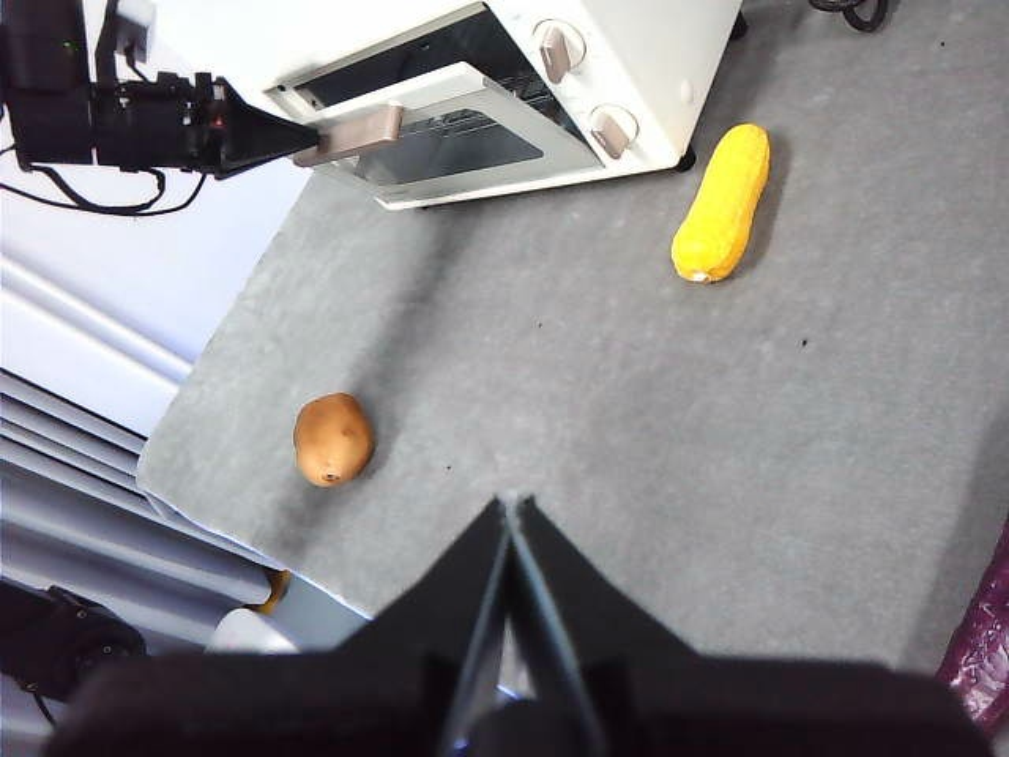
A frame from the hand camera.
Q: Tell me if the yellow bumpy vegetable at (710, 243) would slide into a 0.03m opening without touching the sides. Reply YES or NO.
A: NO.
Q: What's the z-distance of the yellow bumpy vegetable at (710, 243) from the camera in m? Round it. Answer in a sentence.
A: I'd say 0.46m.
